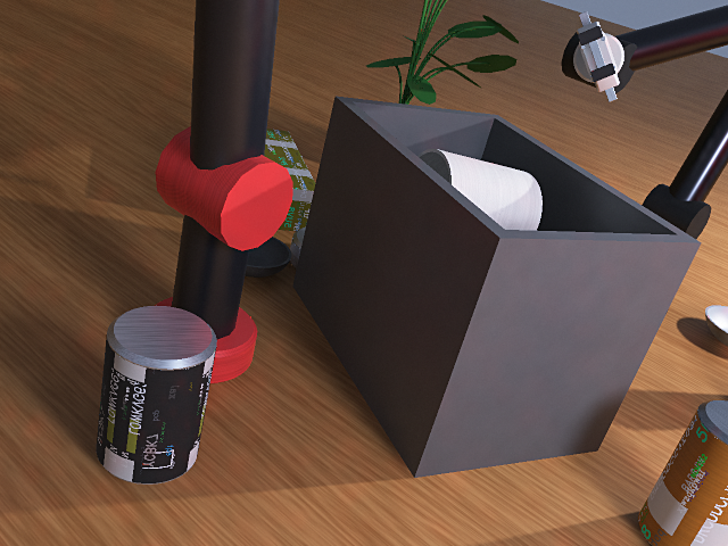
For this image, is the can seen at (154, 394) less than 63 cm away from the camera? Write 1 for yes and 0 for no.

1

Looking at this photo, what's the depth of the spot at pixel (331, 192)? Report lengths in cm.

74.1 cm

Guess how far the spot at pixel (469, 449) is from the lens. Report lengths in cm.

61.4 cm

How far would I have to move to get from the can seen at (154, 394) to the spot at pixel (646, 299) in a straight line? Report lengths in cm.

39.1 cm

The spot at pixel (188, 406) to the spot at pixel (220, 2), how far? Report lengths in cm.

27.6 cm

